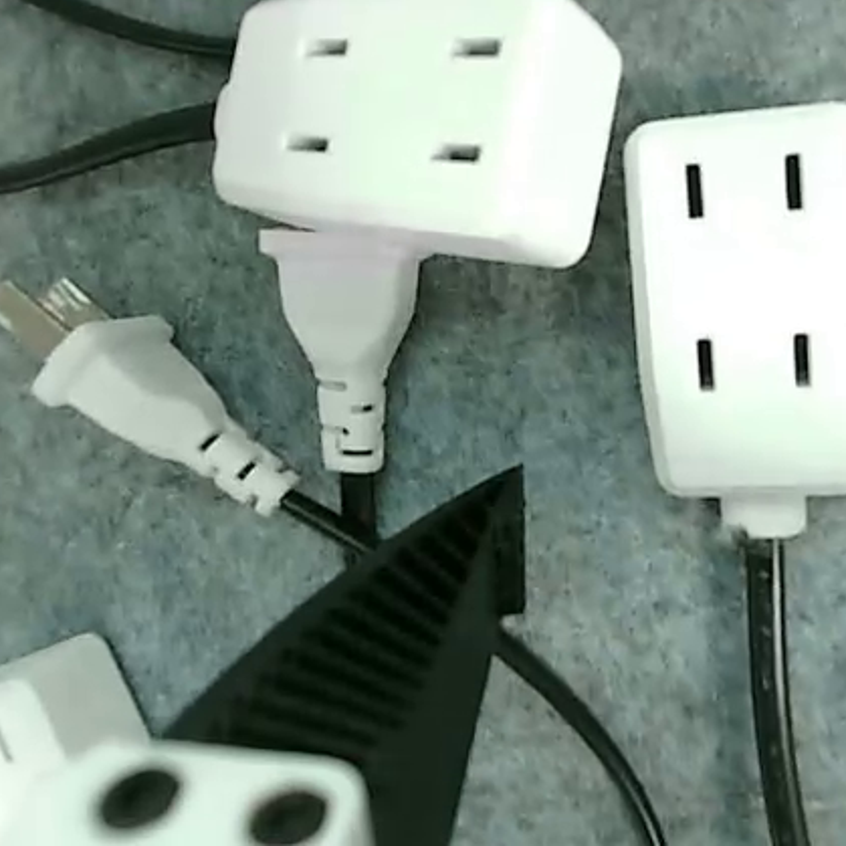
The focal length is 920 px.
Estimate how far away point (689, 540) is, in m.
0.128
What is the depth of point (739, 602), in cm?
13.0
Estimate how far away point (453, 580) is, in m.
0.107
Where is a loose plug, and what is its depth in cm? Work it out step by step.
Pixel: (118, 380)
Edge pixels: (121, 438), (173, 336)
Size in pixels = sqrt((173 - 121)^2 + (438 - 336)^2) = 114 px
Actual size ≈ 1.8 cm
Depth = focal length * actual size / size in pixels = 920 * 1.8 / 114 = 14.5 cm
